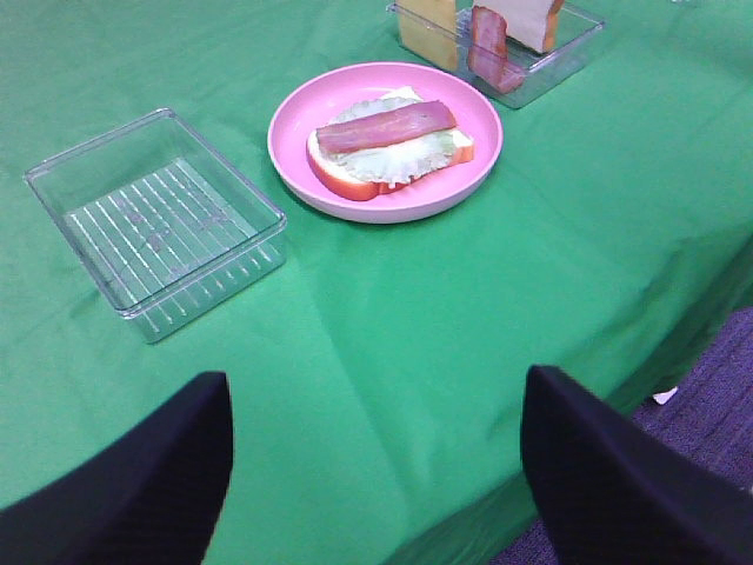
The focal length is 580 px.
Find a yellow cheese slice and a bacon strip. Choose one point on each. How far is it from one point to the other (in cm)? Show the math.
Yellow cheese slice: pixel (427, 41), depth ≈ 63.0 cm
Bacon strip: pixel (414, 120), depth ≈ 52.5 cm
Gap in the image plane ≈ 11.1 cm
Depth gap = 63.0 - 52.5 = 10.5 cm
Straight-line distance = sqrt(gap in the image plane^2 + depth gap^2) = sqrt(11.1^2 + 10.5^2) = 15.3 cm
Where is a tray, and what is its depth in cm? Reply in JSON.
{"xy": [171, 230], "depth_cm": 49.0}
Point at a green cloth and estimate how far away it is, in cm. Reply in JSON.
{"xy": [597, 259], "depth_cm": 46.0}
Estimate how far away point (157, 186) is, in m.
0.53
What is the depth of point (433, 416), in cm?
37.9
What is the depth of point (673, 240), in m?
0.47
